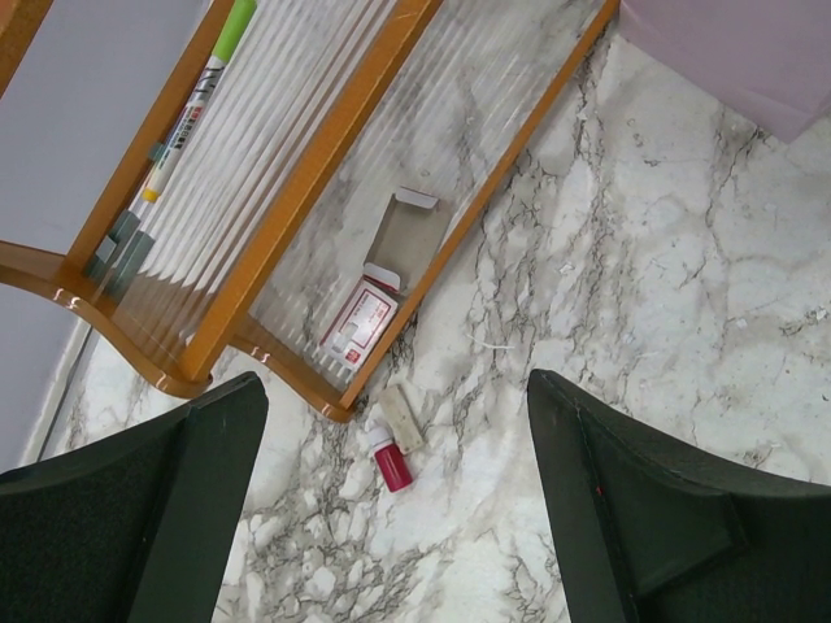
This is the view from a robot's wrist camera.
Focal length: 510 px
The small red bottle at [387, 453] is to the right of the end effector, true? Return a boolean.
False

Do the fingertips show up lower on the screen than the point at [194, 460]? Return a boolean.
False.

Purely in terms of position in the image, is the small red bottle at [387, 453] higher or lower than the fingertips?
Lower.

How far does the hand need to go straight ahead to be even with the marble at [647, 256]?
188 millimeters.

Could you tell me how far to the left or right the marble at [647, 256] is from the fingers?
Right 174 millimeters.

